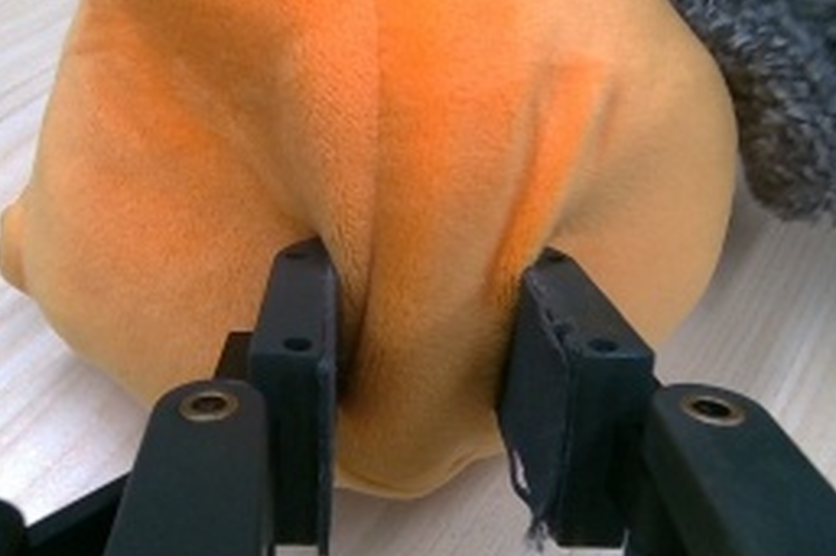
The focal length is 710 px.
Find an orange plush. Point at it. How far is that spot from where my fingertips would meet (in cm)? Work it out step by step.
Where the fingertips would meet: pixel (418, 310), depth ≈ 11.4 cm
Orange plush: pixel (388, 69), depth ≈ 9.0 cm
Forward = object depth − fingertip depth = 9.0 − 11.4 = -2.4 cm
Right of the fingertips ≈ -0.6 cm
Down from the fingertips ≈ -3.2 cm
Total distance = √(forward² + right² + down²) = √((-2.4)² + (-0.6)² + (-3.2)²) = 4.0 cm
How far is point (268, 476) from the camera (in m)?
0.063
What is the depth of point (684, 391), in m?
0.073
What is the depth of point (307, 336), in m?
0.077
